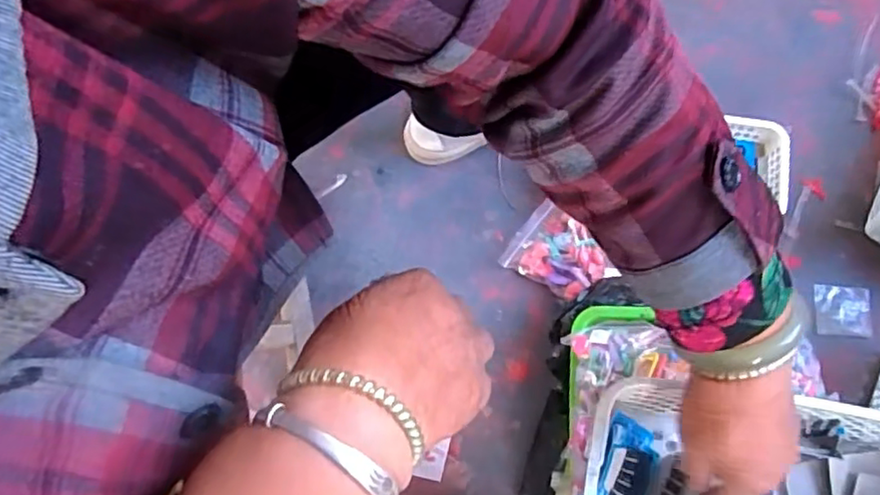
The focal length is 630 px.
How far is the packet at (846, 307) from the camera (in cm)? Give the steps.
Edge pixels: (814, 310), (871, 310)
Physical size ~ 6.7 cm
Apparent size = 871 - 814 = 57 px
Depth = focal length * physical size / apparent size = 630 * 6.7 / 57 = 74.1 cm
